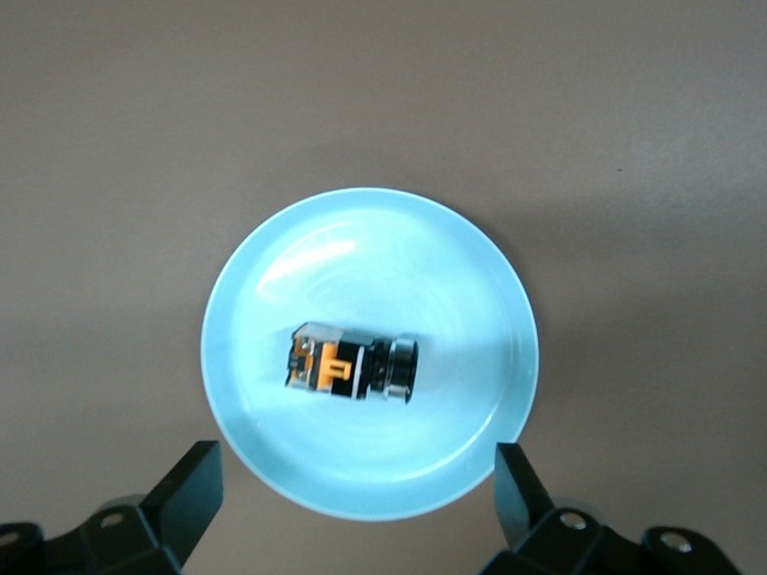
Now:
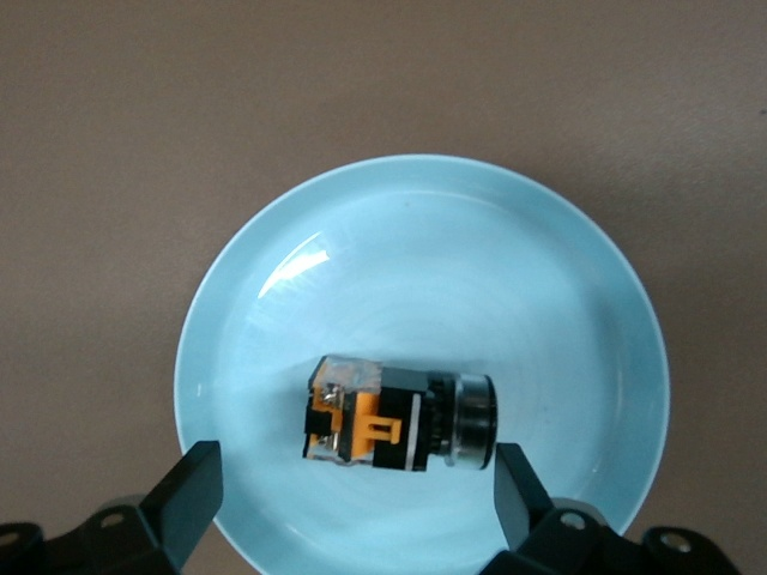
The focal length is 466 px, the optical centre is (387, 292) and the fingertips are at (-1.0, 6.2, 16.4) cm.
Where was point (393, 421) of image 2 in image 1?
[345, 364]
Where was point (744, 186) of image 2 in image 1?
[606, 221]
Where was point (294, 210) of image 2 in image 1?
[290, 220]
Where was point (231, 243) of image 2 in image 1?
[247, 240]
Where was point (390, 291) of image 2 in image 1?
[355, 280]
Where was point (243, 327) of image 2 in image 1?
[251, 299]
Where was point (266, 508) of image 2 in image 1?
[261, 424]
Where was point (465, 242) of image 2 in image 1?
[409, 249]
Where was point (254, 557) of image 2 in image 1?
[251, 458]
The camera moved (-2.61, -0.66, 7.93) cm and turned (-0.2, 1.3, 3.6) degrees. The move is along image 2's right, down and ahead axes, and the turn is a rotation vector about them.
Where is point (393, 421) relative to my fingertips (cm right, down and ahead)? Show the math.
Same point in image 1: (345, 364)
Lens distortion: small
Without the rotation = (345, 364) rotated by (0.2, -1.3, -3.6) degrees = (339, 365)
Parallax in y = 365 - 421 = -56 px
Pixels from centre = 365 - 292 = 73 px
Depth = (focal length * move down - pixels from centre * move ahead) / parallax = (466 * (-0.66) - 73 * 7.93) / (-56) = (-307.56 - 578.89) / (-56) = -886.45 / (-56) = 15.8 cm
Right of the camera = (x - centre x) * depth / focal length = (393 - 387) * 15.8 / 466 = 0.2 cm
Down from the camera = (y - centre y) * depth / focal length = (421 - 292) * 15.8 / 466 = 4.4 cm
From the fingertips = (right, down, depth) - fingertips = (0.2, 4.4, 15.8) - (-1.0, 6.2, 16.4) = (1.2, -1.8, -0.6) cm
Is that point where the fingertips would close? no
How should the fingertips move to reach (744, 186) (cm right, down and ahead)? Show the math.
Same point in image 1: (606, 221)
Lens distortion: small
Without the rotation = (606, 221) rotated by (0.2, -1.3, -3.6) degrees = (588, 207)
Parallax in x = 588 - 744 = -156 px
Pixels from centre = 588 - 387 = 201 px
Depth = (focal length * move right - pixels from centre * move ahead) / parallax = (466 * (-2.61) - 201 * 7.93) / (-156) = (-1216.26 - 1593.93) / (-156) = -2810.19 / (-156) = 18.0 cm
Right of the camera ≈ 14.0 cm
Down from the camera ≈ -4.2 cm
From the fingertips = (right, down, depth) - fingertips = (14.0, -4.2, 18.0) - (-1.0, 6.2, 16.4) = (15.0, -10.4, 1.6) cm
Is that point where the fingertips would close? no
